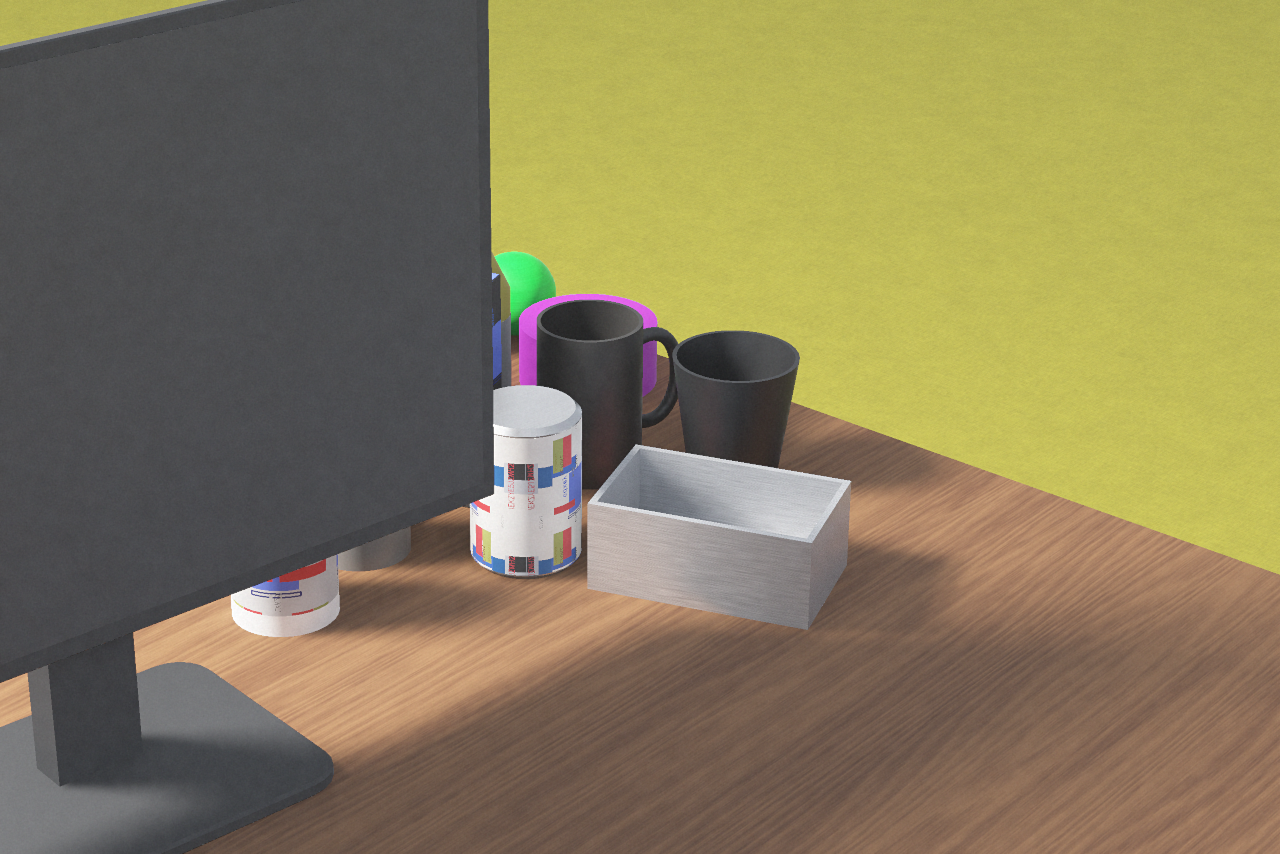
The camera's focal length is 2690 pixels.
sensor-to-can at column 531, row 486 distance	1.7 m
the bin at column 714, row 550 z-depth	1.7 m
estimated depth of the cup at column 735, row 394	1.8 m
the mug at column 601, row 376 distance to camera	1.8 m
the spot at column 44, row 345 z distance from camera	1.4 m
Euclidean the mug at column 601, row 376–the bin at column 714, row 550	0.2 m
